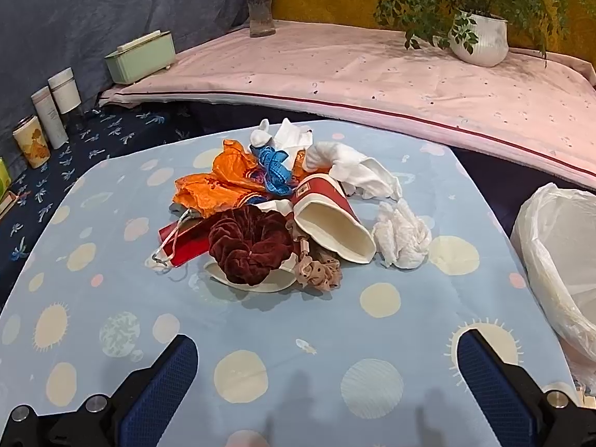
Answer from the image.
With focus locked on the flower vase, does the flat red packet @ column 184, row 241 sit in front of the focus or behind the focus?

in front of the focus

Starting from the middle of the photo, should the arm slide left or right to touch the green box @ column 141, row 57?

left

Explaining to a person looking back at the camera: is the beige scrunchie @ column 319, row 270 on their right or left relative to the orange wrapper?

left

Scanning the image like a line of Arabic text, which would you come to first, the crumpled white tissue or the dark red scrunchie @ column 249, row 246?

the crumpled white tissue

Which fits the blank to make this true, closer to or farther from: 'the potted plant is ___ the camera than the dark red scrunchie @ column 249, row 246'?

farther from

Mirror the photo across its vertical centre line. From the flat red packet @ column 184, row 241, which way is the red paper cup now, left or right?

left

